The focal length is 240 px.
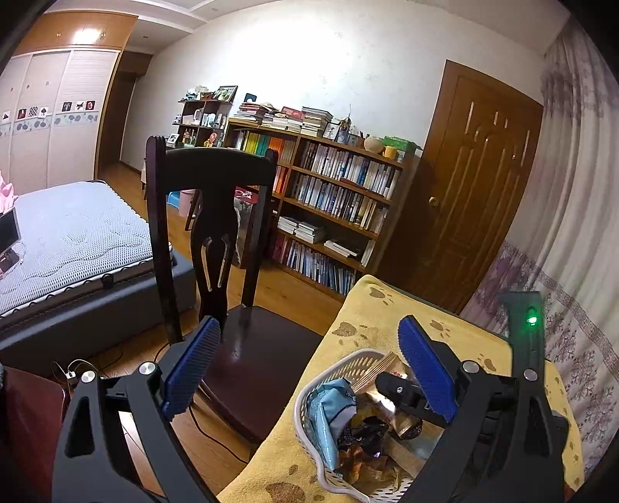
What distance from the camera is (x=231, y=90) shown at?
2118 mm

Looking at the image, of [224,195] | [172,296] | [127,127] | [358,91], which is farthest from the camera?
[127,127]

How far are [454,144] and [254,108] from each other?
5.405 ft

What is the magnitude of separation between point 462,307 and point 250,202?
6.033 ft

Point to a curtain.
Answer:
(572, 193)

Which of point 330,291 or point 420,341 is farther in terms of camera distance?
point 330,291

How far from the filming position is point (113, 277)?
2.577ft

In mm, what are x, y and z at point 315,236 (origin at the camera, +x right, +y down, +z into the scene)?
(62, -128, 1833)

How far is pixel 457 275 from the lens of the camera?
5.165ft

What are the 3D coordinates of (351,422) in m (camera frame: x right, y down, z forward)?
(0.043, 0.162, 0.184)

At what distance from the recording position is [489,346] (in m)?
0.45

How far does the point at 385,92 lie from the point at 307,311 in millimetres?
1782

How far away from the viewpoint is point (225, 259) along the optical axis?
0.68 metres

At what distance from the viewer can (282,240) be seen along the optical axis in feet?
6.52

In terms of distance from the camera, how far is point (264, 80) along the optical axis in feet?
6.34

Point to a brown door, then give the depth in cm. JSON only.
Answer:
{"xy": [475, 193], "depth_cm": 137.6}

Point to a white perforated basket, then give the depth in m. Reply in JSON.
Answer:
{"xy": [306, 391], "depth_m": 0.184}

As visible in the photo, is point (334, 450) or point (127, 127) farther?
point (127, 127)

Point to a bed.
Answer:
(69, 240)

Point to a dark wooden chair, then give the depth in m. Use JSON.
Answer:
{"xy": [217, 232], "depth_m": 0.611}

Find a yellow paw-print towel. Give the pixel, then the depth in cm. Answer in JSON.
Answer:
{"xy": [367, 320], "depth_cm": 42.0}

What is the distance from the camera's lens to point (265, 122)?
1.77 metres

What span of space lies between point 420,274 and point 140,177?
4.29 m
